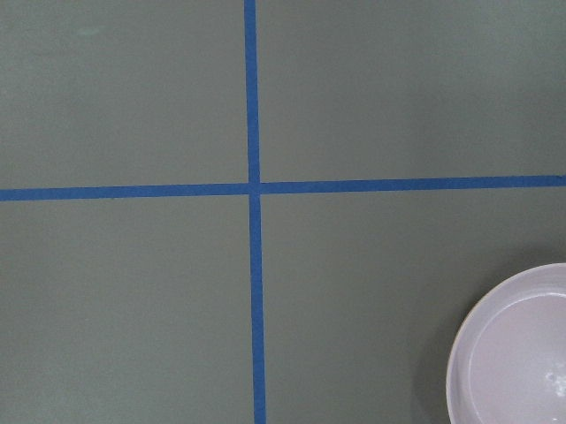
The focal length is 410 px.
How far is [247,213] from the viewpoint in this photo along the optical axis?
0.35 m

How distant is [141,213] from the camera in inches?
13.94

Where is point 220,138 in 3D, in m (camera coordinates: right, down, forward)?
(-0.054, -0.066, 0.356)

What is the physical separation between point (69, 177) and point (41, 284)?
0.10m

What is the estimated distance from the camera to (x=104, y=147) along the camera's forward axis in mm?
355

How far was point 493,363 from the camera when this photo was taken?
346mm

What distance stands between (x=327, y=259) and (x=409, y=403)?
0.468ft

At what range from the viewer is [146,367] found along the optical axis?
0.35 metres

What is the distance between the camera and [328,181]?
356 mm

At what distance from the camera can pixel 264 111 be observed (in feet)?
1.17

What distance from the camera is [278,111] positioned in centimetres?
35.7

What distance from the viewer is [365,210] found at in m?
0.36

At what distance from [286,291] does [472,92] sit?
23.8 cm

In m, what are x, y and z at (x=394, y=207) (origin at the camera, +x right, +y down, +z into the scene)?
(0.097, -0.006, 0.356)

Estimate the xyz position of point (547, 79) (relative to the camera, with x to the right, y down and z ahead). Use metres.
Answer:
(0.233, -0.119, 0.360)

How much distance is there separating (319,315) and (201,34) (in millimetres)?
265

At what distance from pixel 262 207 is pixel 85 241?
0.508 ft

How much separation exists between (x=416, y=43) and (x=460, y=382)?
0.29m
